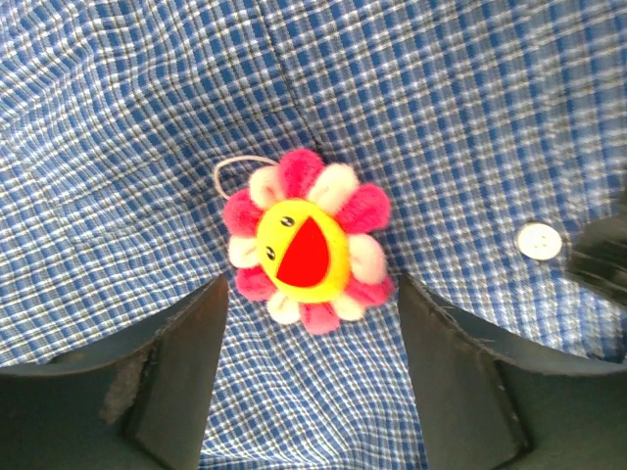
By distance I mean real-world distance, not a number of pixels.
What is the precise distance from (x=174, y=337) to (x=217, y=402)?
102mm

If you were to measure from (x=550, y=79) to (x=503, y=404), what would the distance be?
9.8 cm

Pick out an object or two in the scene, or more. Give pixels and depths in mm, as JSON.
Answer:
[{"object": "garment", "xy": [460, 107], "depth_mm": 118}, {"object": "brooch", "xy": [308, 247], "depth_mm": 128}]

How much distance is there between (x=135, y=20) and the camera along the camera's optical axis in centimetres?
12.1

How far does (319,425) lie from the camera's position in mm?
178

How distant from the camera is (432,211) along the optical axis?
0.133m

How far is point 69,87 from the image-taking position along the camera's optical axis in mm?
133

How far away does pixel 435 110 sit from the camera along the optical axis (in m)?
0.120

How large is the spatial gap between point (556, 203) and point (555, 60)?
0.044 metres

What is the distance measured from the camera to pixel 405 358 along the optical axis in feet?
0.489

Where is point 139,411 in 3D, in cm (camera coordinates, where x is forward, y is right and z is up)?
(7.5, -3.5, -3.4)

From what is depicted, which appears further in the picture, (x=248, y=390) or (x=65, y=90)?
(x=248, y=390)

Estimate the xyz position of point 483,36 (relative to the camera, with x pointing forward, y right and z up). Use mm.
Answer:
(110, 49, 59)

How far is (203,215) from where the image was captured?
0.146 meters

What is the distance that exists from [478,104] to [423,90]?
1.7cm

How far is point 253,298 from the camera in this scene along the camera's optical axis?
0.145 metres

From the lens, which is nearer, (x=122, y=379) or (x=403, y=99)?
(x=122, y=379)

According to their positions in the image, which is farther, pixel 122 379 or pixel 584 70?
pixel 584 70
